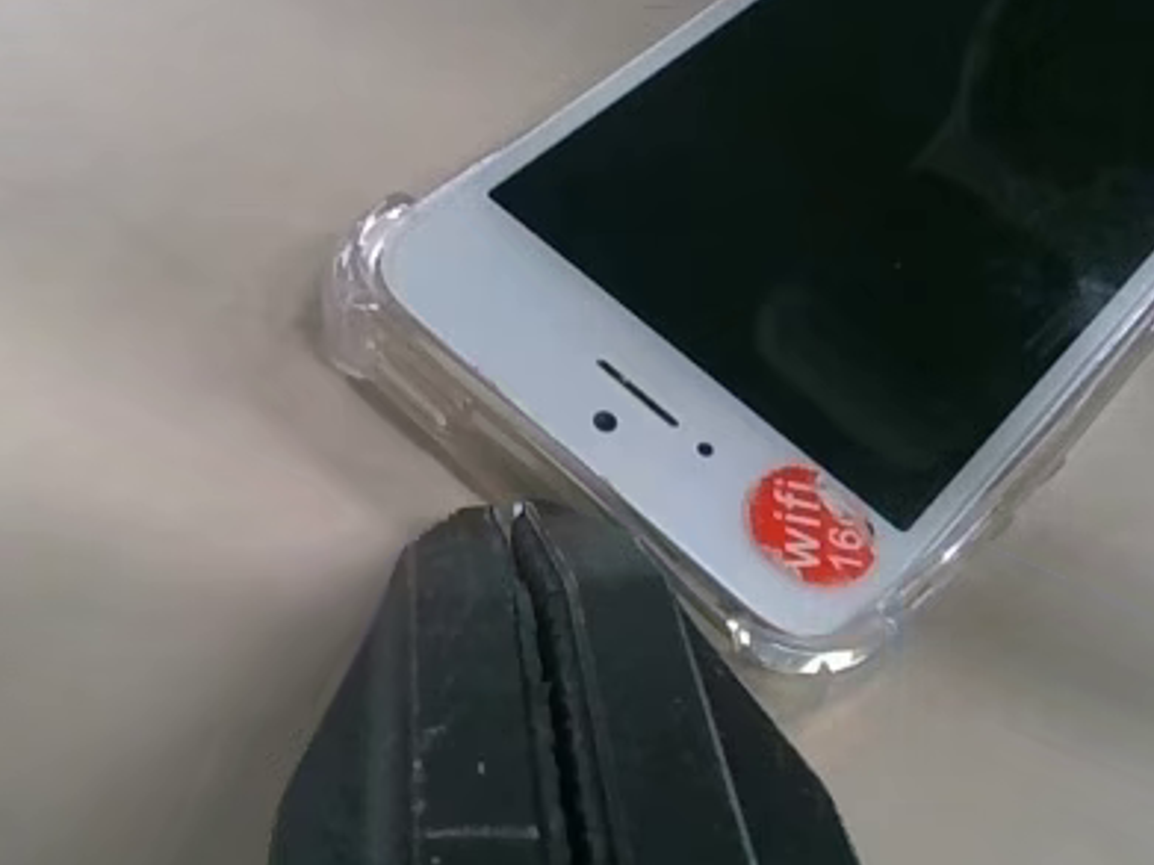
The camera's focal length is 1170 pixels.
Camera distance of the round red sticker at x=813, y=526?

It's about 10.1 cm away.

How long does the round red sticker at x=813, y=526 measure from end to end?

1.2 cm, roughly.

